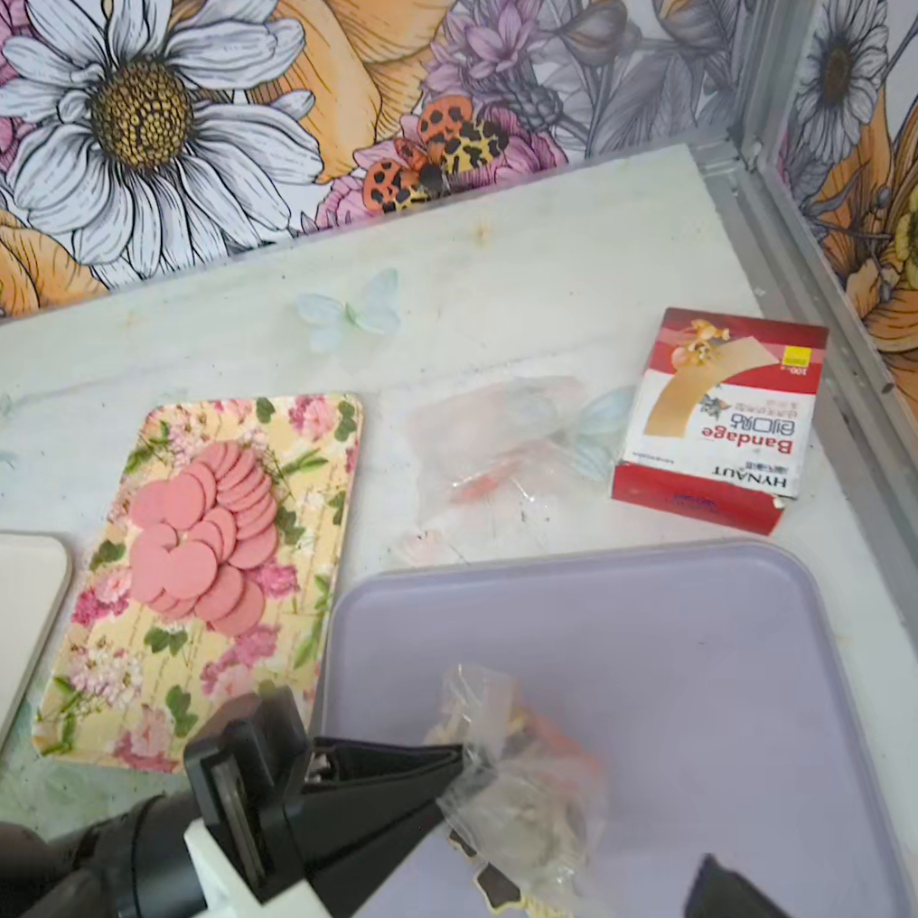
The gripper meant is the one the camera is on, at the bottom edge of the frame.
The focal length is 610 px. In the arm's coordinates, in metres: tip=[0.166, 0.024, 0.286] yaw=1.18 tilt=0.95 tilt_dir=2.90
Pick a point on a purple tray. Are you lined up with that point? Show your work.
Purple tray: pixel (725, 689)
Spot straight below the gripper: (514, 890)
Gap right in the image ≈ 0.131 m
Gap up in the image ≈ 0.098 m
Image right, in the arm's axes = (cos(yaw), sin(yaw)) = (cos(1.18), sin(1.18)) = (0.381, 0.925)
Image up, in the arm's axes = (-sin(yaw), cos(yaw)) = (-0.925, 0.381)
Move = gap right * image right + gap up * image up = 0.131 * (0.381, 0.925) + 0.098 * (-0.925, 0.381) = (-0.041, 0.159) m
Goal = tip + move = (0.166, 0.024) + (-0.041, 0.159) = (0.125, 0.183) m
Distance to move = sqrt((-0.041)^2 + 0.159^2) = 0.164 m
Lined up (within 0.02 m)? 0.164 >= 0.02, so no
